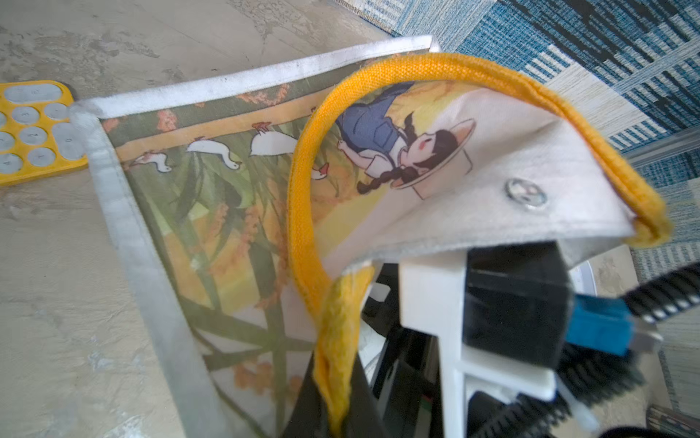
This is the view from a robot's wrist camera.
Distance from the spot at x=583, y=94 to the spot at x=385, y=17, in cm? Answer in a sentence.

The direct distance between the spot at x=385, y=17 and the spot at x=583, y=94 works out to 45.3 cm.

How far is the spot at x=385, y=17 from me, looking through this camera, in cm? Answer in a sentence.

Relative to the camera, the spot at x=385, y=17 sits at a depth of 45.5 cm.

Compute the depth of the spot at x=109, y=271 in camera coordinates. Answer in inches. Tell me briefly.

The depth of the spot at x=109, y=271 is 8.2 in.

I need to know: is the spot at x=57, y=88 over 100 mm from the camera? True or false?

true

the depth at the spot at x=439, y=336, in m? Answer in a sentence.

Along the camera's viewing axis, the spot at x=439, y=336 is 0.072 m out.

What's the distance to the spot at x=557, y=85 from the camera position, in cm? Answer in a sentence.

The spot at x=557, y=85 has a depth from the camera of 51.5 cm.

